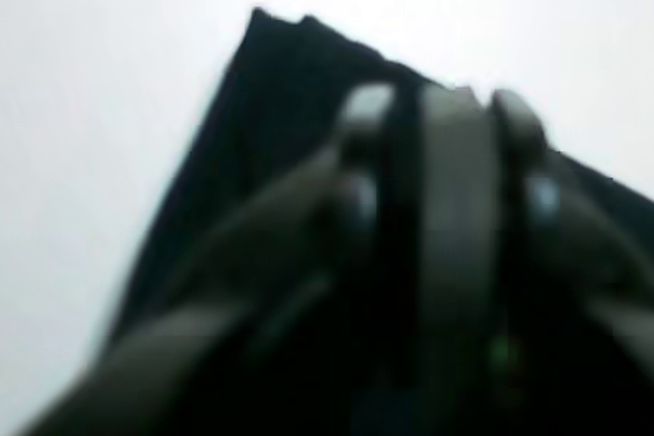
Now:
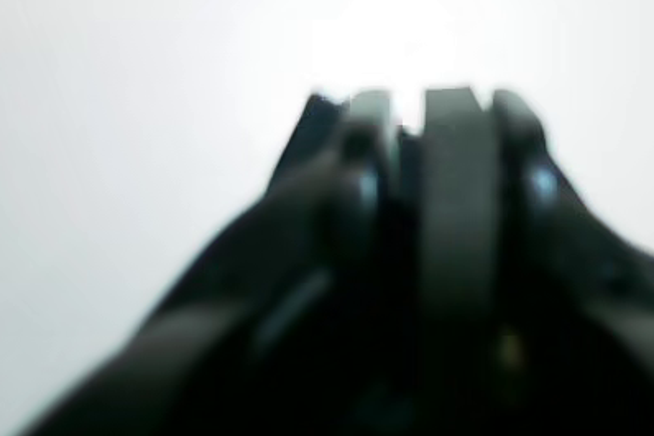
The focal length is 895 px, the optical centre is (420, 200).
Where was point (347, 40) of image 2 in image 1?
out of view
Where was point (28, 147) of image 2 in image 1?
out of view
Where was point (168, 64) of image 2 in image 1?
[93, 3]
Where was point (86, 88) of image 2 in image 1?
out of view
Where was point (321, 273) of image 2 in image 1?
on the gripper
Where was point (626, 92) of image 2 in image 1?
out of view
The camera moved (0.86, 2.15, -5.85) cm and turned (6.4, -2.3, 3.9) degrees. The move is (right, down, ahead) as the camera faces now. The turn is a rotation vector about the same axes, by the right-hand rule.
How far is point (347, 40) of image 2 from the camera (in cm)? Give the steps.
In image 1: out of view, so can't triangulate
Depth ≈ 25.1 cm
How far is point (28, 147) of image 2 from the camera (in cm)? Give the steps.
In image 1: out of view, so can't triangulate
Depth ≈ 22.5 cm
